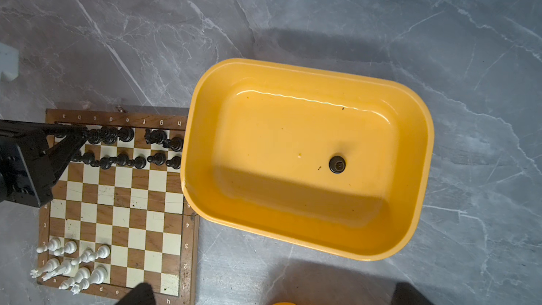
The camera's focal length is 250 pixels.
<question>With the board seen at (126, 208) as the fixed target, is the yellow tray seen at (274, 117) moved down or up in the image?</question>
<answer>down</answer>
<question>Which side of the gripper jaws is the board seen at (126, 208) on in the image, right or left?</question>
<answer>left</answer>
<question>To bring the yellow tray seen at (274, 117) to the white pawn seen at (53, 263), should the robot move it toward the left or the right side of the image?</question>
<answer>left</answer>
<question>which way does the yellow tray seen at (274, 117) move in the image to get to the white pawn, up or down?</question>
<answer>down</answer>
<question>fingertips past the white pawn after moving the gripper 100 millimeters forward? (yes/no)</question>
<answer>no</answer>
